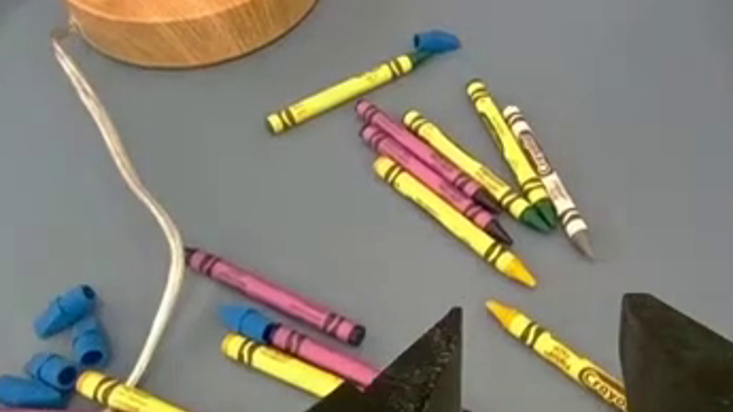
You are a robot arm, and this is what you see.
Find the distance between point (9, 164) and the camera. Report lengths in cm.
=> 35
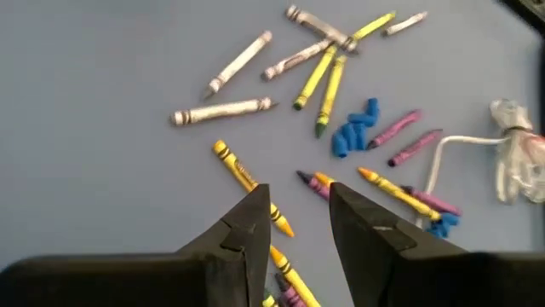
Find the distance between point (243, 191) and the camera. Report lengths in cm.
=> 21
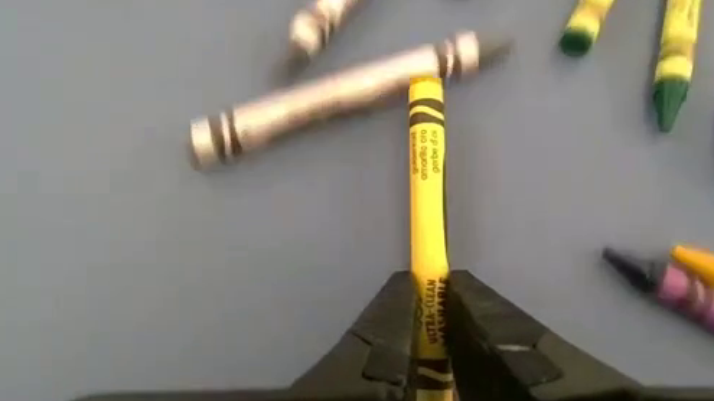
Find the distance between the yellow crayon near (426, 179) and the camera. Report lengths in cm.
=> 11
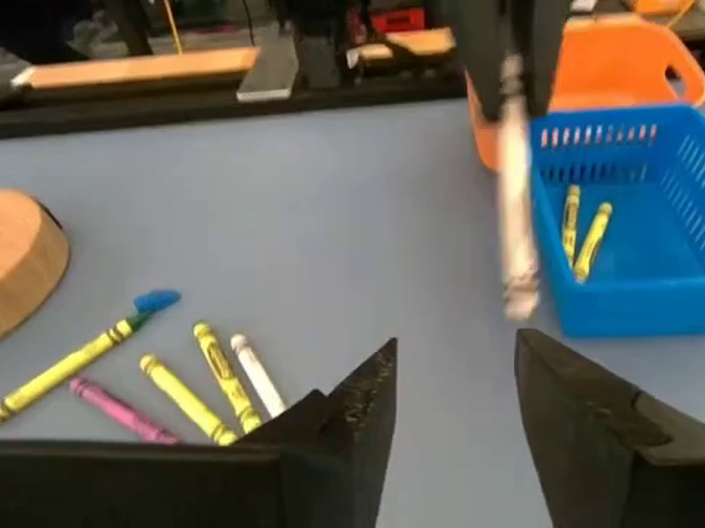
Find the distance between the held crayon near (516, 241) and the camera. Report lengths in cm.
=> 15
